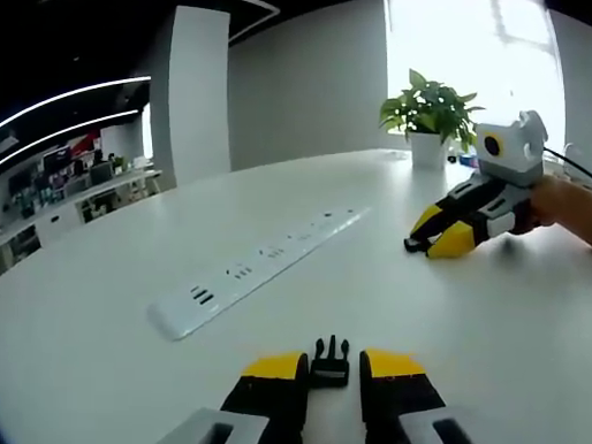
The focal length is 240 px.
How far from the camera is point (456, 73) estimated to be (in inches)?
59.20

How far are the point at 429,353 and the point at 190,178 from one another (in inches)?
86.16

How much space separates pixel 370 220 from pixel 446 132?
55.0 centimetres

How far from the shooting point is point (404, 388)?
63 millimetres

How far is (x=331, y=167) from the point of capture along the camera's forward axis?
75.8 centimetres

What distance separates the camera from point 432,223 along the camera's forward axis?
0.226 m

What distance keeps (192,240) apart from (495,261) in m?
0.348

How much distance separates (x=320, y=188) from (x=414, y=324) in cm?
37.9

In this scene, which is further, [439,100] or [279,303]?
[439,100]

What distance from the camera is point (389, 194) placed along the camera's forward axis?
1.370ft

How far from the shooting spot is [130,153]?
13.628 ft

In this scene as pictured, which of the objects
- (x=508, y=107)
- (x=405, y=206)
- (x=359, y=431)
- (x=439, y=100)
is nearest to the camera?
(x=359, y=431)

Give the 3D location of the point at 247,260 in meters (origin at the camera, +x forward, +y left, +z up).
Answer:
(0.233, 0.048, -0.037)

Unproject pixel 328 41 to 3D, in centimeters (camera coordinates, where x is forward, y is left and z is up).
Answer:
(199.8, -26.2, 186.4)

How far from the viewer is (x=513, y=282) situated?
148mm

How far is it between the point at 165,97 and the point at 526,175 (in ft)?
7.458

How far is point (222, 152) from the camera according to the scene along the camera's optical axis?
2.169 m

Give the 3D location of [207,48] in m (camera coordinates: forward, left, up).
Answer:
(1.693, 0.847, 1.561)

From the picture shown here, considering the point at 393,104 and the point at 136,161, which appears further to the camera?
the point at 136,161

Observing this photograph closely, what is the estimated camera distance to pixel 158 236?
317 mm

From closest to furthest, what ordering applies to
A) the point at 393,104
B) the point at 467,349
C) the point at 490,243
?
the point at 467,349 → the point at 490,243 → the point at 393,104

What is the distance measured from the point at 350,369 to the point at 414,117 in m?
0.824

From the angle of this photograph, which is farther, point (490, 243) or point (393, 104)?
point (393, 104)
